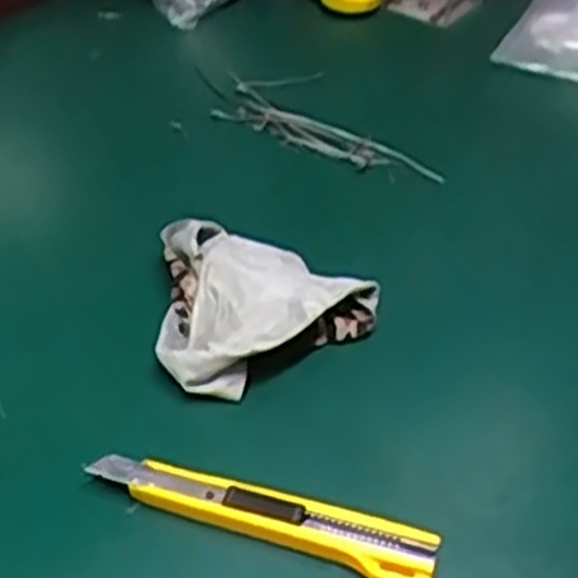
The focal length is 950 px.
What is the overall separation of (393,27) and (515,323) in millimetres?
244

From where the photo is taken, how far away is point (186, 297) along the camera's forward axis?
16.66 inches

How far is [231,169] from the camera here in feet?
1.856

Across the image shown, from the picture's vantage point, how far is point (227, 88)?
1.994 ft

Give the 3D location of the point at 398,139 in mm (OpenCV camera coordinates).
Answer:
(79, -108, 701)

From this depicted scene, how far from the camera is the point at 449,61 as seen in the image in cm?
67.3

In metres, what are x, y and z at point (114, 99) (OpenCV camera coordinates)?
(-0.109, -0.119, 0.598)

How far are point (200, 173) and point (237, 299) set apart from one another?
0.174 meters

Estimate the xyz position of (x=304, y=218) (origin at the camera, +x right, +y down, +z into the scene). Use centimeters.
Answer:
(0.9, -4.1, 56.5)

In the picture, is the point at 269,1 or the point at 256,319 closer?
the point at 256,319

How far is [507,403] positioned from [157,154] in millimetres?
398

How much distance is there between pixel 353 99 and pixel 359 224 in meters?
0.172

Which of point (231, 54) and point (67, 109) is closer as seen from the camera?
point (67, 109)

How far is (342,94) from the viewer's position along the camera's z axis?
714 mm

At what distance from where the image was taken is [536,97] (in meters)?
0.632

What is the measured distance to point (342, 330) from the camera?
1.402 feet

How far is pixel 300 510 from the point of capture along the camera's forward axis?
34.2cm

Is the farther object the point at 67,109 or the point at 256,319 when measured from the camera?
the point at 67,109

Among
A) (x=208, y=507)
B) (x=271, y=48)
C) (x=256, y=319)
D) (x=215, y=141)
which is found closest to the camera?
(x=208, y=507)

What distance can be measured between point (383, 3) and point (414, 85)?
0.074 meters

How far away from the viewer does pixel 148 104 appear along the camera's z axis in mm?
595

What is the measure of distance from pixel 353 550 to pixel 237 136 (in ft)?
0.988

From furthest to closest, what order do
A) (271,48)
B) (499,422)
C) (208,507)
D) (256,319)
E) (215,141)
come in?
(499,422) → (271,48) → (215,141) → (256,319) → (208,507)
